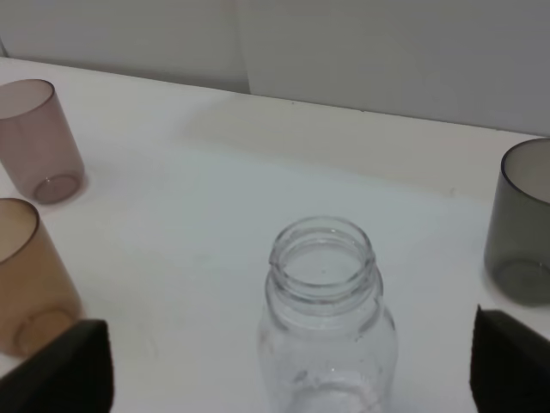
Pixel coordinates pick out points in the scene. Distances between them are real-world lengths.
Prompt: Say how far point (210, 178) is from point (516, 26). Reply in plain English.
Response: A string stretched from point (210, 178) to point (516, 26) would measure 316 mm.

Prompt: Length of the straight line joining point (9, 78) and point (534, 83)? Reply in plain English.
Response: Going straight from point (9, 78) to point (534, 83) covers 686 mm.

Prompt: Distance of point (102, 288) relative to point (309, 173)? Reply in plain English.
Response: The distance from point (309, 173) to point (102, 288) is 223 mm.

Prompt: Pick the farther one: point (9, 78) or point (516, 26). Reply in plain English.
Response: Ranking point (9, 78) and point (516, 26) by depth, the farther comes out as point (9, 78).

Prompt: Work out which of point (102, 288) and point (210, 178) is closer to the camera. Reply in plain English.
Response: Weighing point (102, 288) against point (210, 178) for camera distance, the nearer is point (102, 288).

Prompt: is point (152, 329) further away than 500 mm from cam
(yes/no)
Response: no

Prompt: How far away does point (534, 83) sit from the point where this was shot? Reply in plain English.
Response: The distance between the lens and point (534, 83) is 498 mm.

Prompt: Tell me the distance from the viewpoint to point (309, 173). Reply in plain English.
Response: Looking through the camera, point (309, 173) is about 524 mm away.

